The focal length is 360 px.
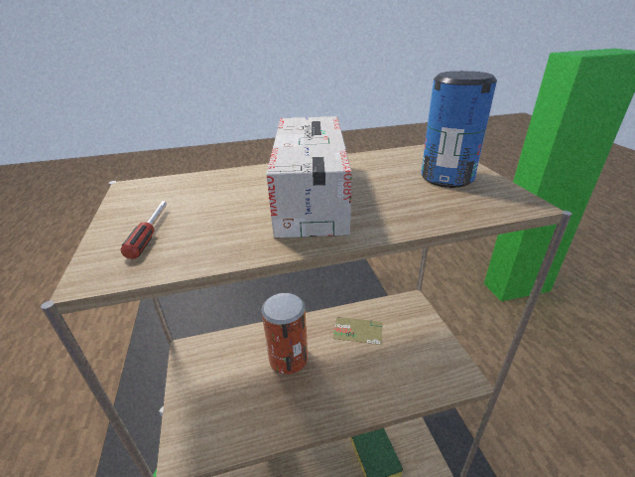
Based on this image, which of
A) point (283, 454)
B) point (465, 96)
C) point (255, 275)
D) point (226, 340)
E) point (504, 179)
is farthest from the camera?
point (226, 340)

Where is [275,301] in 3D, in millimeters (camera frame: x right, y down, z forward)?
(-65, 96, 554)

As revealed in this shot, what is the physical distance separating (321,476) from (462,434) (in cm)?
33.1

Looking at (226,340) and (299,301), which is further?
(226,340)

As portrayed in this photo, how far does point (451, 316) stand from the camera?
207.0 centimetres

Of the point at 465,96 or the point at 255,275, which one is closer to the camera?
the point at 255,275

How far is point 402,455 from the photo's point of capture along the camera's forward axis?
77.1 cm

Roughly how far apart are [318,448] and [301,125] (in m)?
0.69

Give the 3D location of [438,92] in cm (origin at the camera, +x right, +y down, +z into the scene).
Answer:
(13.3, -16.0, 39.8)

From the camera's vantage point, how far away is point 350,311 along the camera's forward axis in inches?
27.65

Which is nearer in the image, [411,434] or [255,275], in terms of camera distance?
[255,275]

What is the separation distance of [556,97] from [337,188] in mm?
1721

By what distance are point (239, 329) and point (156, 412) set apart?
416 mm

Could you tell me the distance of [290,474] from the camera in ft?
2.45

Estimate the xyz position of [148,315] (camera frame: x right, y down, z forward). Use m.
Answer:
(-0.545, 0.248, 1.166)

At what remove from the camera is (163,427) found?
0.52 meters

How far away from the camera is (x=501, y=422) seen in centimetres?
154.4

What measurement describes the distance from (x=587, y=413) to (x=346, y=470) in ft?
4.61

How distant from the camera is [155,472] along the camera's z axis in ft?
2.46

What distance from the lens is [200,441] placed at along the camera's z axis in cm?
50.0

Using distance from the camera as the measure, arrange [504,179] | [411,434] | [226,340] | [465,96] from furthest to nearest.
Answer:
[411,434] > [226,340] > [504,179] > [465,96]

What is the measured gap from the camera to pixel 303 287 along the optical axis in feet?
4.13

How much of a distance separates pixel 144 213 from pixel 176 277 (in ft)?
0.46
